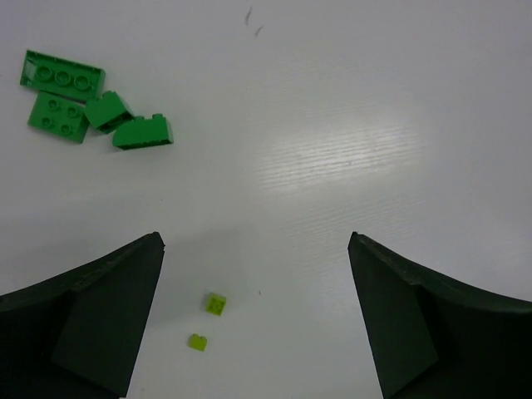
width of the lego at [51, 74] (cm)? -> about 3.1 centimetres
